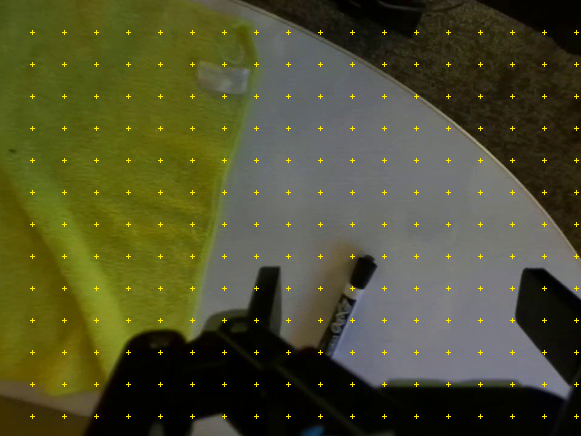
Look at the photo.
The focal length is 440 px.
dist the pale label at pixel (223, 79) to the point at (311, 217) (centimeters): 13
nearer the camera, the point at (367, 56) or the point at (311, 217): point at (311, 217)
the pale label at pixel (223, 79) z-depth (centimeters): 35
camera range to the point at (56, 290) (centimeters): 40
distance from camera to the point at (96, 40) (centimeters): 34
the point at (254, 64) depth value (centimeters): 34
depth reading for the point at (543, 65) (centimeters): 100
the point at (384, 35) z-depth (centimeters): 101
